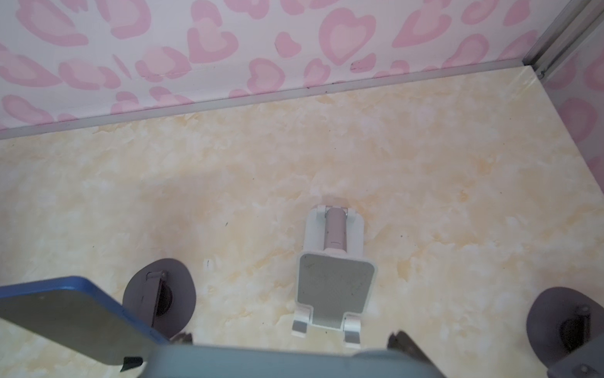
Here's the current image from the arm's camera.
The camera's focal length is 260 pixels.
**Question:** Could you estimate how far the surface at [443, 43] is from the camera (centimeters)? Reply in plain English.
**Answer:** From the lens, the surface at [443, 43] is about 38.2 centimeters away.

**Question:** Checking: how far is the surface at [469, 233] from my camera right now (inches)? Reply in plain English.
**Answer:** The camera is separated from the surface at [469, 233] by 11.9 inches.

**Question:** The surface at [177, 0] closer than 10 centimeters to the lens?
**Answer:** no

